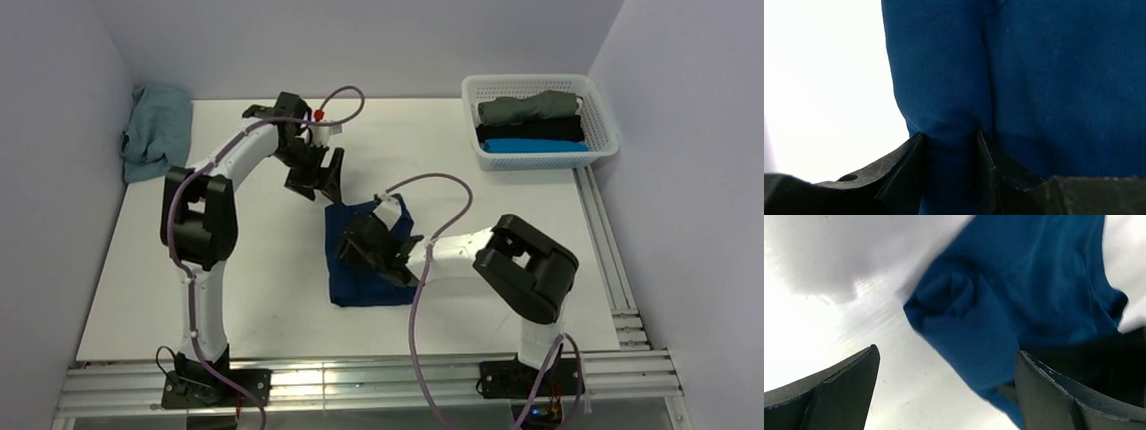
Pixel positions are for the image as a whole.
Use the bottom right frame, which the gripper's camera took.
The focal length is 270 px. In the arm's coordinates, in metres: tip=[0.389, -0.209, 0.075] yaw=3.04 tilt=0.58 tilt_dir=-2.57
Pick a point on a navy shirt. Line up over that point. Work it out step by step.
Navy shirt: pixel (1032, 281)
Where the gripper would land: (914, 312)
Offset right in the image ≈ 0.111 m
Offset up in the image ≈ 0.004 m
Image right, in the arm's axes = (cos(yaw), sin(yaw)) = (cos(3.04), sin(3.04)) = (-0.995, 0.101)
Image up, in the arm's axes = (-sin(yaw), cos(yaw)) = (-0.101, -0.995)
Move = offset right × image right + offset up × image up = 0.111 × (-0.995, 0.101) + 0.004 × (-0.101, -0.995) = (-0.111, 0.007) m
New position = tip + move = (0.389, -0.209) + (-0.111, 0.007) = (0.278, -0.202) m
Length of the move = √((-0.111)² + 0.007²) = 0.111 m
Lined up before moving (within 0.02 m)? 0.111 ≥ 0.02, so no
